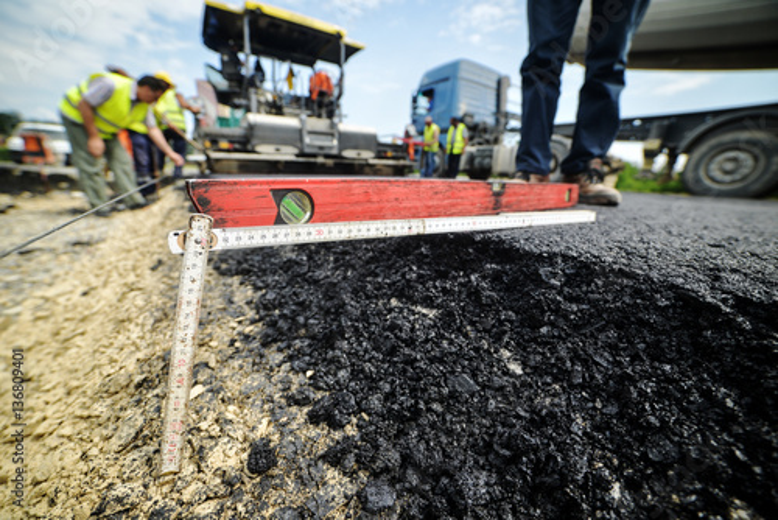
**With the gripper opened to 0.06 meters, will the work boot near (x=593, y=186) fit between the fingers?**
No

